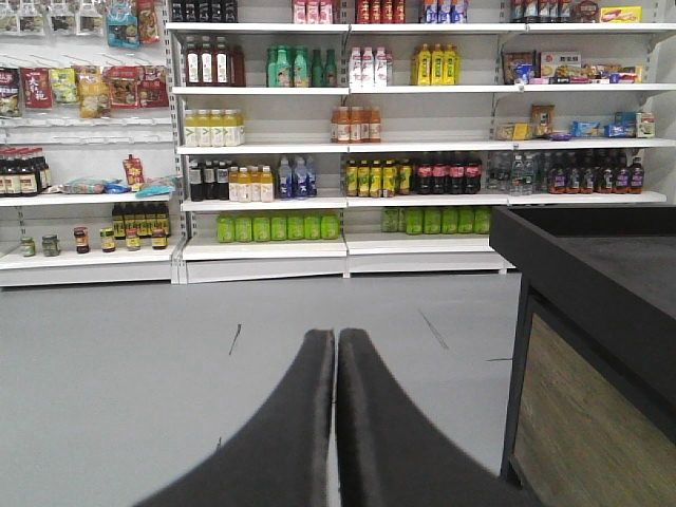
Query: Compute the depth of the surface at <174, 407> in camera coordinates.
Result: About 1705 mm.
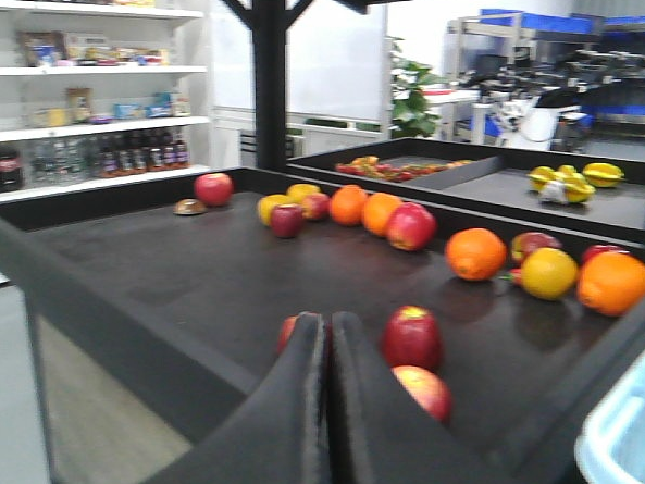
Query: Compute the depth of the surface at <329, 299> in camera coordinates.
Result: About 852 mm.
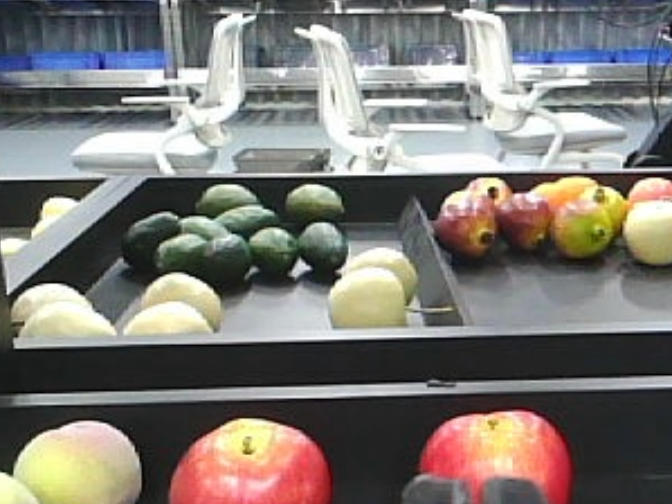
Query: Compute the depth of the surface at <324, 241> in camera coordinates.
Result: About 1320 mm.
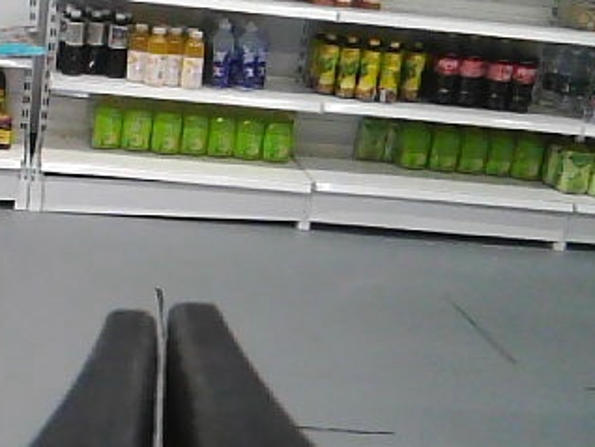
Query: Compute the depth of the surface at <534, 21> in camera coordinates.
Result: About 3212 mm.
